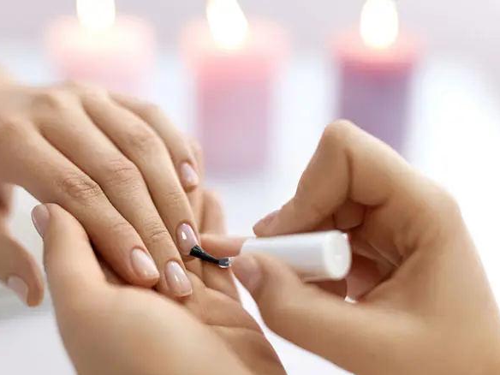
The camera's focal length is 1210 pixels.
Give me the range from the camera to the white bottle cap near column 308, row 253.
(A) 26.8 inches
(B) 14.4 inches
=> B
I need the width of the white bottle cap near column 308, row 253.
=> 0.6 inches.
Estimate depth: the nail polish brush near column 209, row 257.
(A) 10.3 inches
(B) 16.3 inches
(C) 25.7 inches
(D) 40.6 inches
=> B
